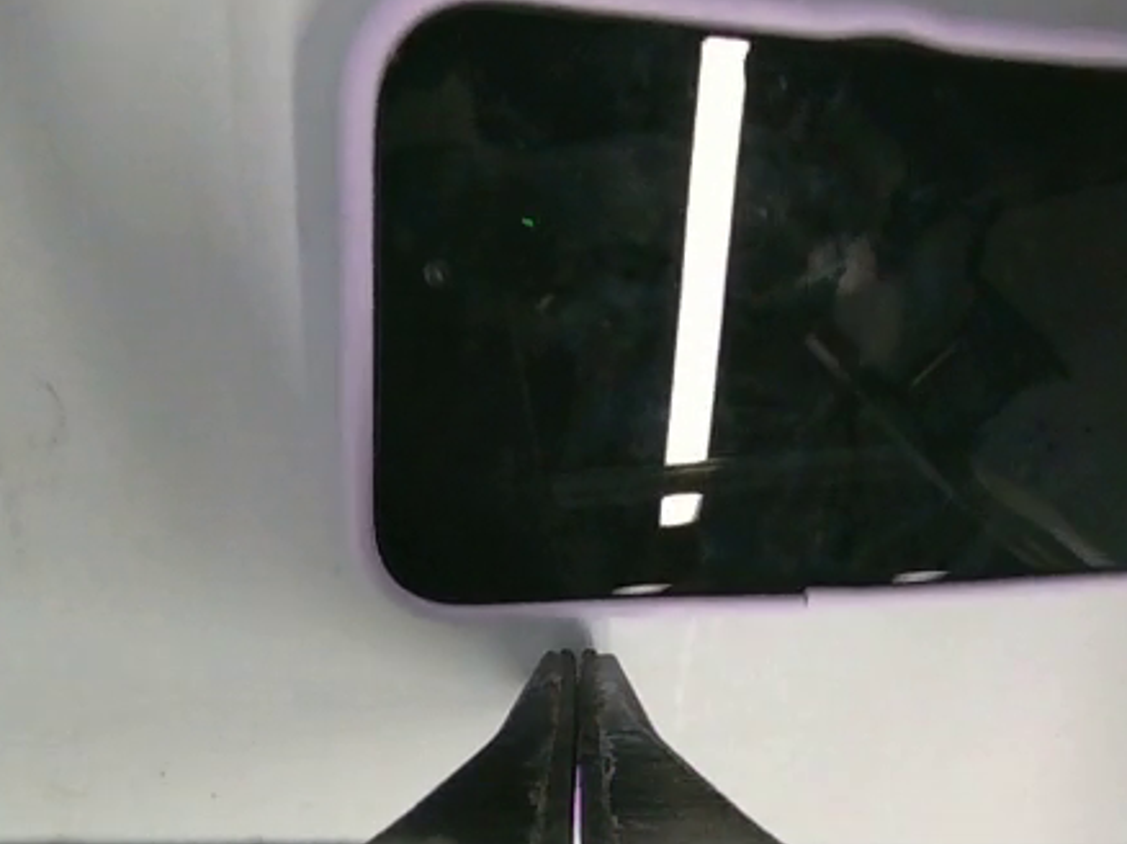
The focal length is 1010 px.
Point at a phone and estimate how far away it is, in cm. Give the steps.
Pixel: (750, 297)
Endpoints: (873, 6), (873, 587)
Size in the image = 587 - 6 = 581 px
Actual size ~ 7.5 cm
Distance from the camera = focal length * actual size / size in the image = 1010 * 7.5 / 581 = 13.0 cm
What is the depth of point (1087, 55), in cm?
12.0
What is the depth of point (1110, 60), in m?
0.121
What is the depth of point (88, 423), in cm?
11.8
